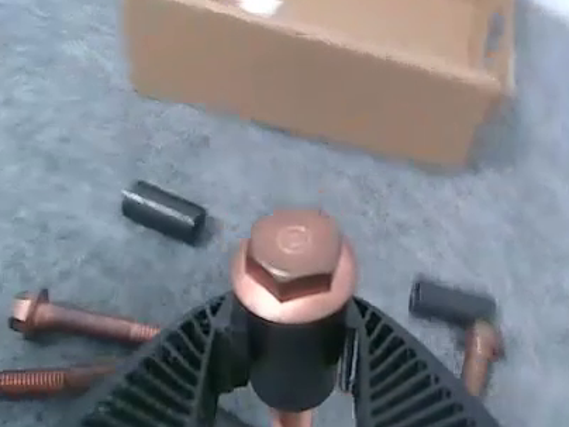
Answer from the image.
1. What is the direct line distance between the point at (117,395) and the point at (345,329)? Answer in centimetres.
approx. 4.3 cm
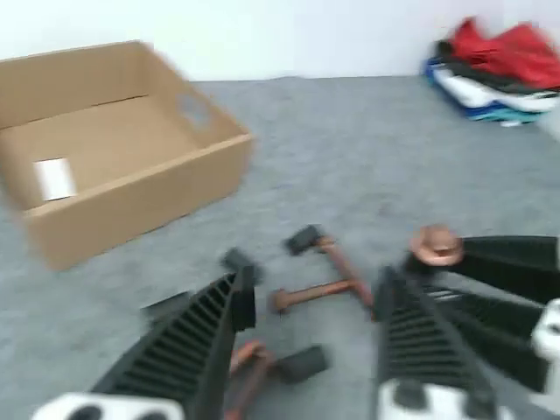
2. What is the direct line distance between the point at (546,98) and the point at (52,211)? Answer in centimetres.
approx. 67.8 cm
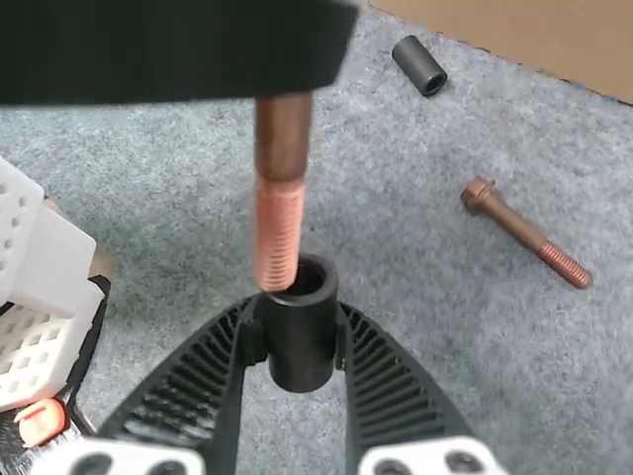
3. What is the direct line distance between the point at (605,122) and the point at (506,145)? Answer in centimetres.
approx. 6.0 cm
